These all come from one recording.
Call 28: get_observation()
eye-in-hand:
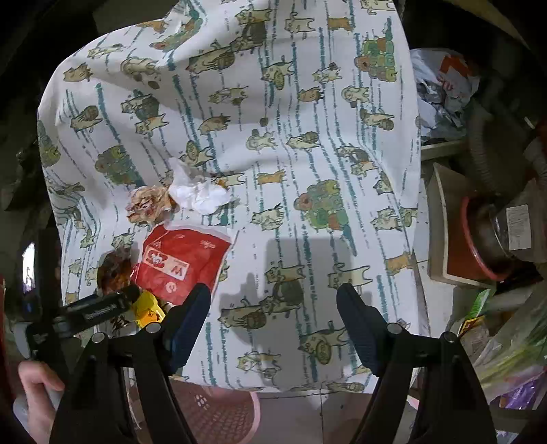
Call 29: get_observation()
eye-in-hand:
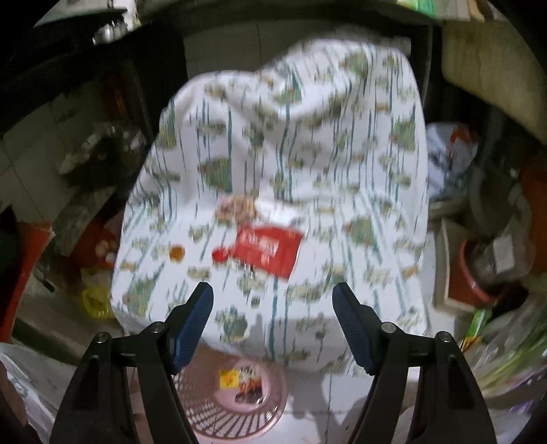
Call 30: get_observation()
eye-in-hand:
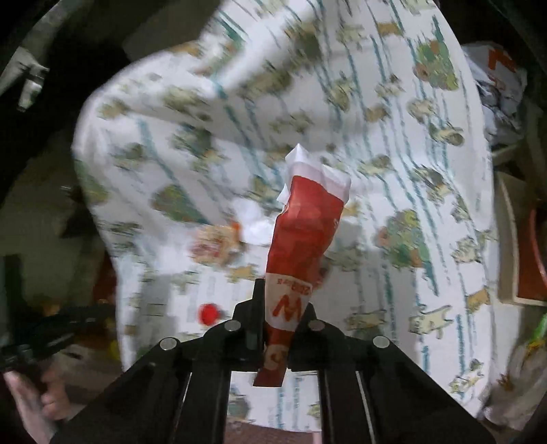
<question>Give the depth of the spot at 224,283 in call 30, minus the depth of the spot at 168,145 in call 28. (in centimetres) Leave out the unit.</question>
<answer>5.0</answer>
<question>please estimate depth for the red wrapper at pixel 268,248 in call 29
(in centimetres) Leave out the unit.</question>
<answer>32.1</answer>
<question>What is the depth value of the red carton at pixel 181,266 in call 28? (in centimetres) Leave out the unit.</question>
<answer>21.5</answer>
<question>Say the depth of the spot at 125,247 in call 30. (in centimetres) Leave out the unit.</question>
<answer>32.6</answer>
